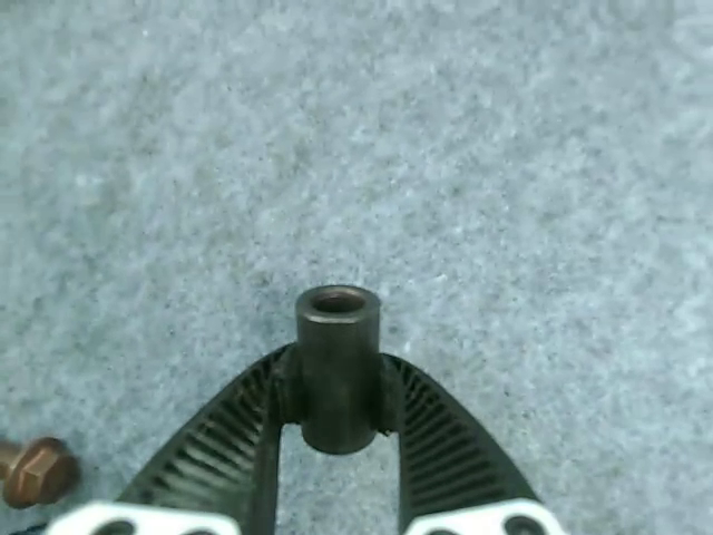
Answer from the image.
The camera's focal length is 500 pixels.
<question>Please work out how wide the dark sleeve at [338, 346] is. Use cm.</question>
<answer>1.7cm</answer>
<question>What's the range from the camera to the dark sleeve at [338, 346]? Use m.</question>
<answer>0.104m</answer>
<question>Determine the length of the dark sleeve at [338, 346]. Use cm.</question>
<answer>3.9cm</answer>
